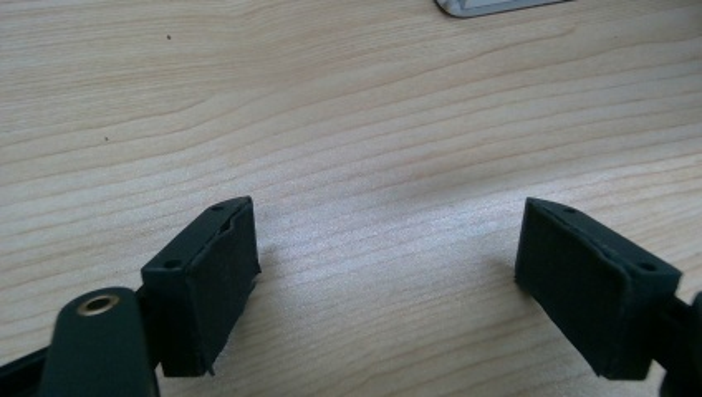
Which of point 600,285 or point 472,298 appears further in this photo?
point 472,298

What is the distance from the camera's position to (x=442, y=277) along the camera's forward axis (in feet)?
0.34

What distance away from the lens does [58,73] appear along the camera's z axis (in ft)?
0.47

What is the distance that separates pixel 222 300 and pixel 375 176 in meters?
0.07

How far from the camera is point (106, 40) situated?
0.15 m

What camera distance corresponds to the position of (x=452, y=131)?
5.10 inches

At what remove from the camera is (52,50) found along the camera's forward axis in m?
0.15

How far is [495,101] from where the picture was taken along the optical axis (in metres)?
0.14

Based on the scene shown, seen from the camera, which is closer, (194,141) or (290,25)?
(194,141)

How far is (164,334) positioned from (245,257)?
0.95 inches

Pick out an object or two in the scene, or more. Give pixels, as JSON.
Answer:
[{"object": "small brass-coloured ring", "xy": [98, 305]}]

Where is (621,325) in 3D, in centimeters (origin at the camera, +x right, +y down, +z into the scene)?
(4.8, 2.2, 6.3)

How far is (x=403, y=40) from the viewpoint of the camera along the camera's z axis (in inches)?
6.03

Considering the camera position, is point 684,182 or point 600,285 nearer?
point 600,285

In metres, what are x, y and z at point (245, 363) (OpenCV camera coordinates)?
(-0.027, 0.043, 0.093)

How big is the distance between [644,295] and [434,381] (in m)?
0.05

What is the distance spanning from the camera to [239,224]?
0.264 ft

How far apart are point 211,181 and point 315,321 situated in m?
0.06
